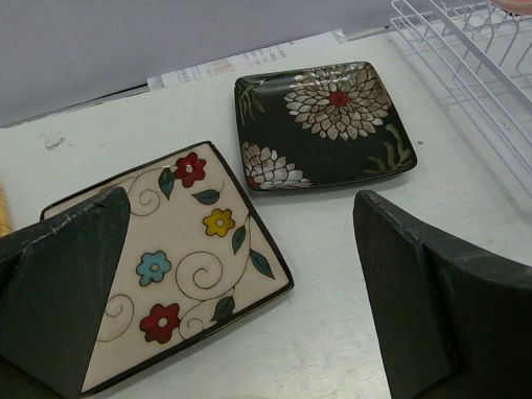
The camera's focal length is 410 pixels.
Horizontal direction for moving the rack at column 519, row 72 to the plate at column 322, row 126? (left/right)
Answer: left
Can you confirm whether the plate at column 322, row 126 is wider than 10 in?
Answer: No
